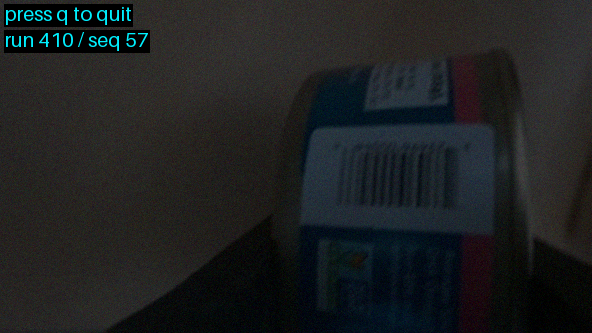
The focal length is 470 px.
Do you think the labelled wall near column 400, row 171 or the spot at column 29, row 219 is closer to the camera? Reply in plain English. The labelled wall near column 400, row 171 is closer to the camera.
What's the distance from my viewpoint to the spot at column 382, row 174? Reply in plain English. 3.1 inches.
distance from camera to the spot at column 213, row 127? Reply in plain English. That's 5.3 inches.
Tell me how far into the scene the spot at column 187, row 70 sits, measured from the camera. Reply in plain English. Approximately 5.1 inches.
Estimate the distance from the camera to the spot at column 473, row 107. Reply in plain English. It's roughly 3.1 inches from the lens.
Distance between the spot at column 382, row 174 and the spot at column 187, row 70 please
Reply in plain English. Just about 2.9 inches.
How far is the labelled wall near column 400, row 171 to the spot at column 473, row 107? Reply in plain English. Looks like 0.7 inches.
